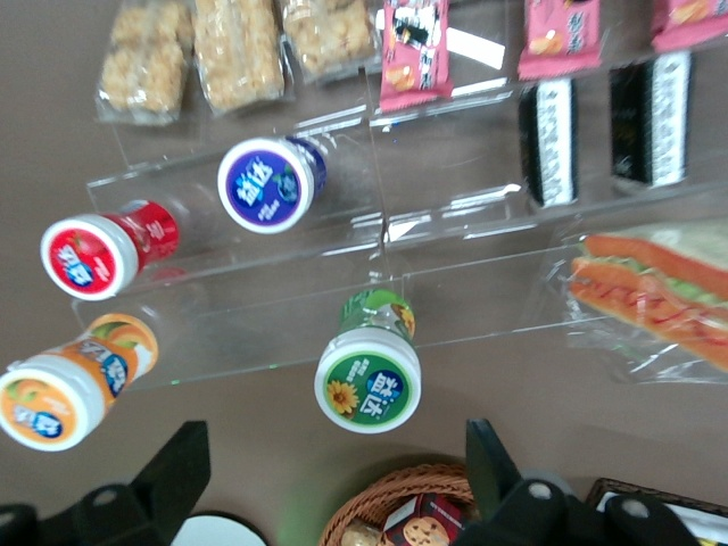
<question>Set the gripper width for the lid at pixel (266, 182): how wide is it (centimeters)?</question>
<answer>Roughly 5.7 centimeters.</answer>
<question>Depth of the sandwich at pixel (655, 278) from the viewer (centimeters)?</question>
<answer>Roughly 22.3 centimeters.</answer>
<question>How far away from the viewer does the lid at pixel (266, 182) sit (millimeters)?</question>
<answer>Approximately 254 millimeters.</answer>
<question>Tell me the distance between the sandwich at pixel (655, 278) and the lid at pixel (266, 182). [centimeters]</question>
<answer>21.6 centimeters</answer>
